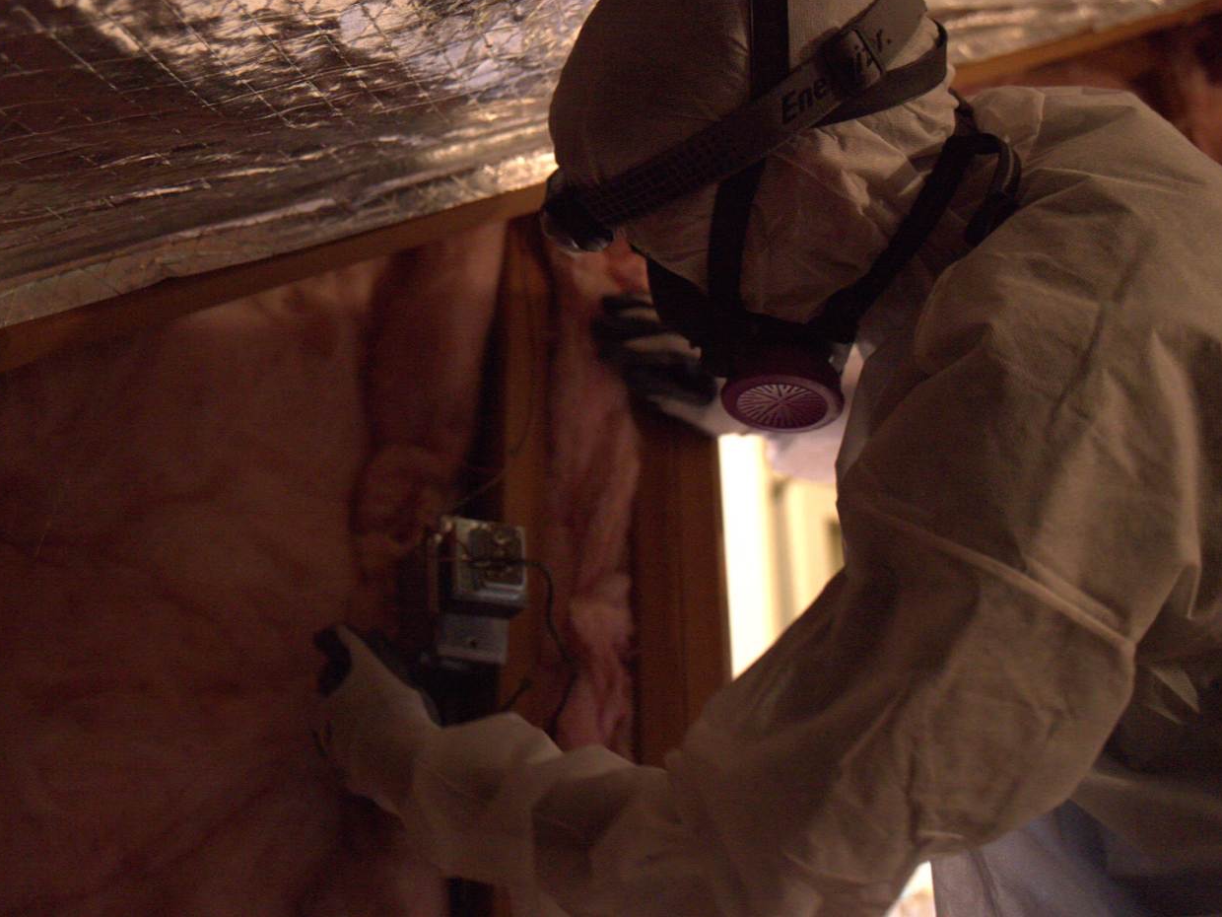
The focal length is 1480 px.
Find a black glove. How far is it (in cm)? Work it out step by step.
Pixel: (649, 354)
Endpoints: (601, 307), (708, 405)
Span in the image = √((708 − 601)² + (405 − 307)²) = 145 px
Actual span ≈ 12.7 cm
Depth = focal length × actual span ÷ span in the image = 1480 × 12.7 ÷ 145 = 129.6 cm
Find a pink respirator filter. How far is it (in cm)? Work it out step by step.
Pixel: (785, 392)
Endpoints: (720, 398), (841, 387)
Span in the image = √((841 − 720)² + (398 − 387)²) = 121 px
Actual span ≈ 8.5 cm
Depth = focal length × actual span ÷ span in the image = 1480 × 8.5 ÷ 121 = 104.0 cm
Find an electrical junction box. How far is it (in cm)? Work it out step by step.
Pixel: (477, 588)
Endpoints: (475, 662), (477, 521)
Span in the image = √((477 − 475)² + (662 − 521)²) = 141 px
Actual span ≈ 10.7 cm
Depth = focal length × actual span ÷ span in the image = 1480 × 10.7 ÷ 141 = 112.3 cm
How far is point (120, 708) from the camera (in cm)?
105.6
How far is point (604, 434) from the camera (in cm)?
130.1
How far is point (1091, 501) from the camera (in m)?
0.811
